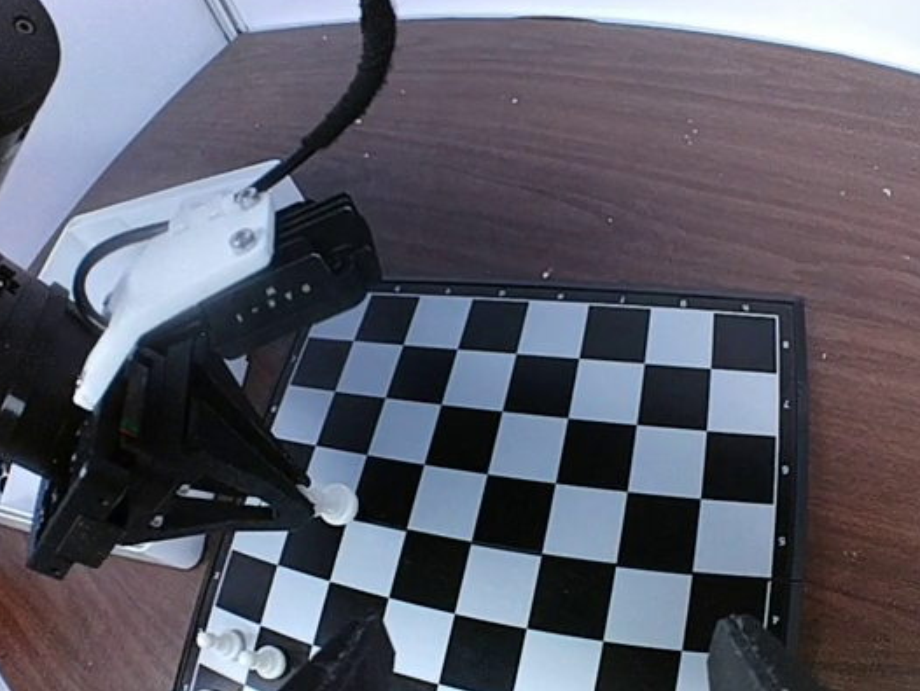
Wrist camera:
What is the depth gap between the gripper fingertips and the white pawn near <270, 660>, along the approach direction only?
83 millimetres.
The white pawn near <270, 660> relative to the end effector axis, up/down, as seen from the wrist camera?
Down 138 millimetres.
How far do the fingertips need to slide left or right to match up with the white pawn near <270, 660>?
Left 125 millimetres.
